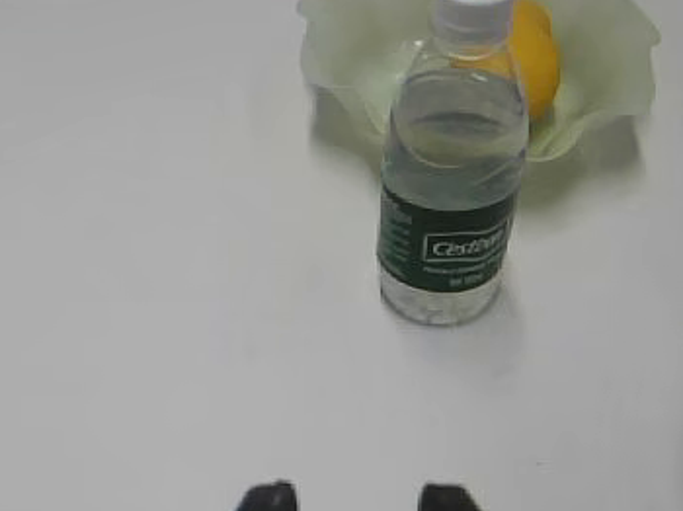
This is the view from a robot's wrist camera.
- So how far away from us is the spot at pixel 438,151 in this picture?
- about 40.0 cm
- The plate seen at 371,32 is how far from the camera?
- about 61.5 cm
